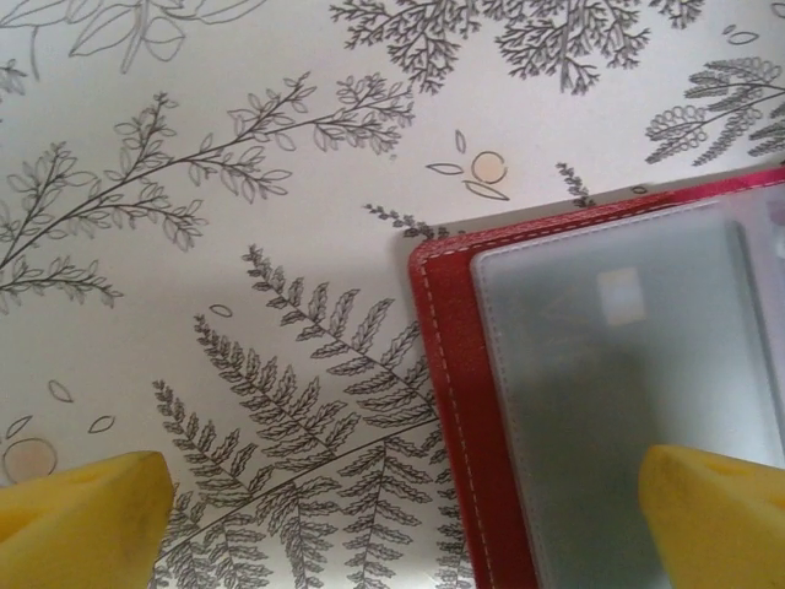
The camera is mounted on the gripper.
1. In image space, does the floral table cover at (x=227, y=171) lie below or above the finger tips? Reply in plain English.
In the picture, the floral table cover at (x=227, y=171) is above the finger tips.
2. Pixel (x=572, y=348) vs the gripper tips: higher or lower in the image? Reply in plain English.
Pixel (x=572, y=348) is higher in the image.
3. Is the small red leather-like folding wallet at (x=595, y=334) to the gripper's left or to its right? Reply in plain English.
To bring the tool in line with the small red leather-like folding wallet at (x=595, y=334), nudge it right.
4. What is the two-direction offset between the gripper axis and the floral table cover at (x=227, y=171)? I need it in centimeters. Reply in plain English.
The alignment correction needed for the floral table cover at (x=227, y=171) in the gripper's frame is 4.0 cm to the left and 5.0 cm up.
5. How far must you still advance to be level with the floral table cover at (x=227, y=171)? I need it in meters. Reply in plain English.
The remaining forward travel before the fingers are even with the floral table cover at (x=227, y=171) is 0.039 m.
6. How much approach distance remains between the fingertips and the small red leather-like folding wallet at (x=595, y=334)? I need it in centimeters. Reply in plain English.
Moving straight along its axis, the tool tip reaches the level of the small red leather-like folding wallet at (x=595, y=334) after 1.7 cm.
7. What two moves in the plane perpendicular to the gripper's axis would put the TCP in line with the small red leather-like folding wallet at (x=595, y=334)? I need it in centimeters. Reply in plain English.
In the end effector's frame, pointing the fingers straight at the small red leather-like folding wallet at (x=595, y=334) calls for a shift of 4.0 cm to the right and 2.1 cm up.
